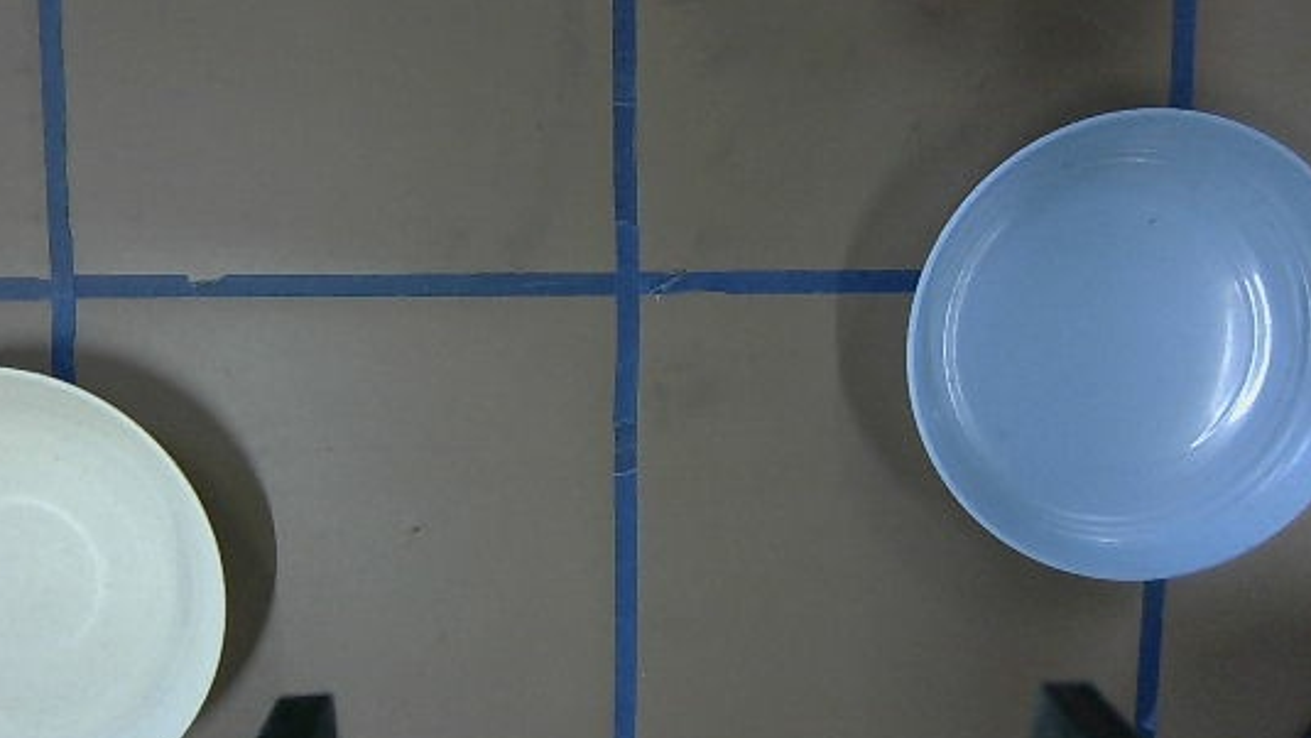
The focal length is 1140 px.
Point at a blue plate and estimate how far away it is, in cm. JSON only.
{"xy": [1140, 344], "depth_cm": 49.8}
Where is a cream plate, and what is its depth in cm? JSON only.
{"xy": [1, 589], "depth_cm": 50.9}
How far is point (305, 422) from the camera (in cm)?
50.6
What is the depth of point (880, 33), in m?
0.49
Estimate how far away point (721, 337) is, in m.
0.50
